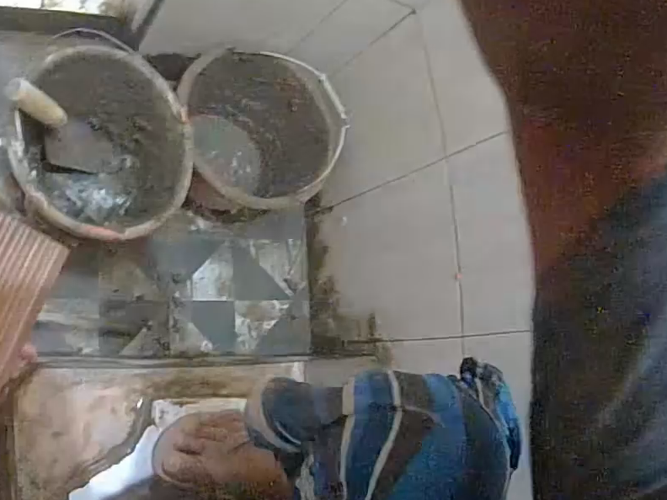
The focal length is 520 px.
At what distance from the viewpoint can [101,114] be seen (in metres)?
0.78

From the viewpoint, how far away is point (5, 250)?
1.212 feet

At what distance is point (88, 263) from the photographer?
80.2 centimetres

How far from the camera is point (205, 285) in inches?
36.51

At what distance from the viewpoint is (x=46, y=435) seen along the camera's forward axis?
1.707 ft

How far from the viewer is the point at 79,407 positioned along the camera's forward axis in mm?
551

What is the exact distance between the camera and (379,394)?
30.9 centimetres

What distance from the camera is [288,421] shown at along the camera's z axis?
1.232 feet
